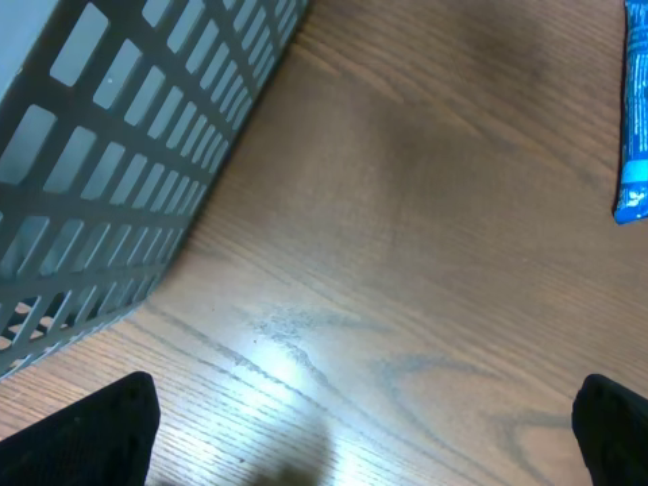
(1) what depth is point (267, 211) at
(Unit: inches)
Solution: 14.6 inches
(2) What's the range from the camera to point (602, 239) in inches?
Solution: 14.0 inches
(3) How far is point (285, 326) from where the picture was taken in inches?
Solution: 14.4 inches
